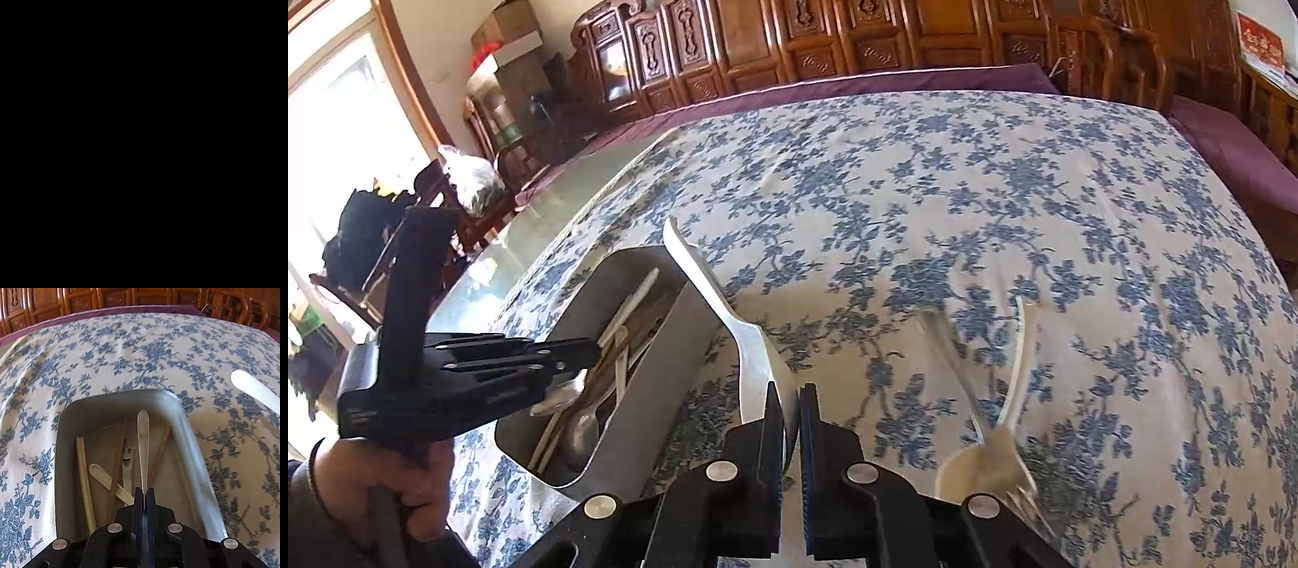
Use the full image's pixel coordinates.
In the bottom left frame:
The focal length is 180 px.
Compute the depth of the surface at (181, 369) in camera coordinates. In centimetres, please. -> 30.3 cm.
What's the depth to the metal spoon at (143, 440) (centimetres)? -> 15.4 cm.
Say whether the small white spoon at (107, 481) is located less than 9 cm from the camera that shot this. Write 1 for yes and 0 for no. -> 0
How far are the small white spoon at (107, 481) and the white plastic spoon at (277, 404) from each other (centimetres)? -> 16.9 cm.
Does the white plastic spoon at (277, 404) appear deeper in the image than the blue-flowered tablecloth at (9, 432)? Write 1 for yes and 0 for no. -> 0
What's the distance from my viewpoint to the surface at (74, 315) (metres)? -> 0.908 m.
